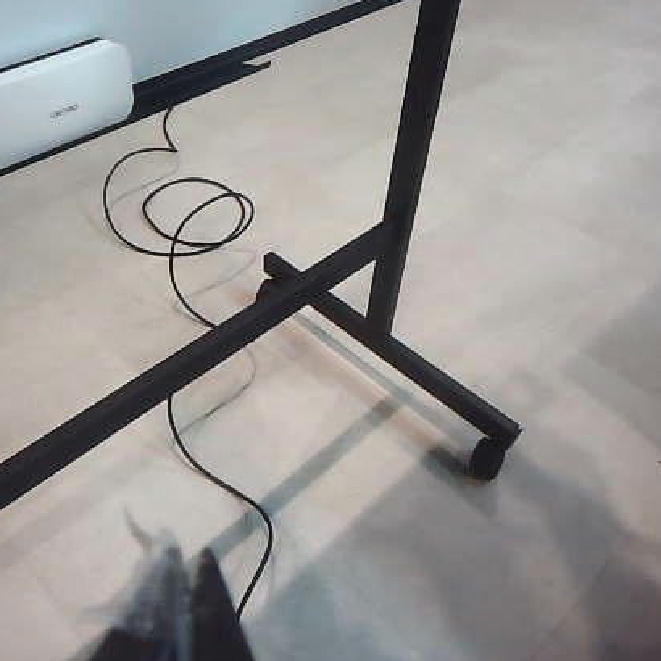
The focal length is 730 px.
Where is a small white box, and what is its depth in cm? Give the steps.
Location: (23, 110)
Edges: (33, 59), (61, 143)
Size in the image = √((61 - 33)² + (143 - 59)²) = 89 px
Actual size ≈ 5.9 cm
Depth = focal length · actual size / size in the image = 730 · 5.9 / 89 = 48.4 cm
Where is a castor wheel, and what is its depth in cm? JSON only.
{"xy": [489, 453], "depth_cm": 107.6}
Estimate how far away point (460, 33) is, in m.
2.28
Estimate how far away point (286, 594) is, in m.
0.98
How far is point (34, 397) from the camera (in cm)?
122.0
